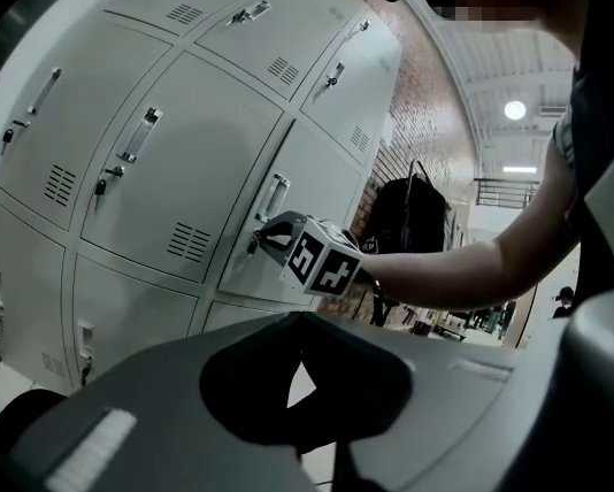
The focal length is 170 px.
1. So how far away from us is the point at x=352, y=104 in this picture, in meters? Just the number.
0.416
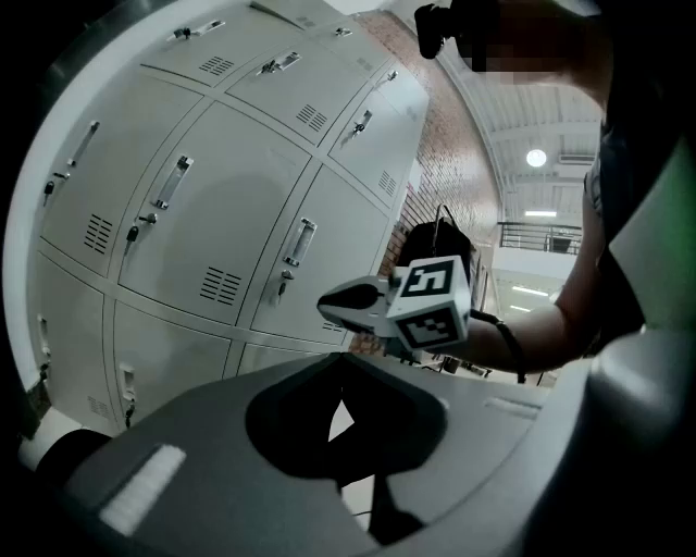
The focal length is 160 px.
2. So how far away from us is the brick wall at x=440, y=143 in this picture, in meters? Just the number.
1.560
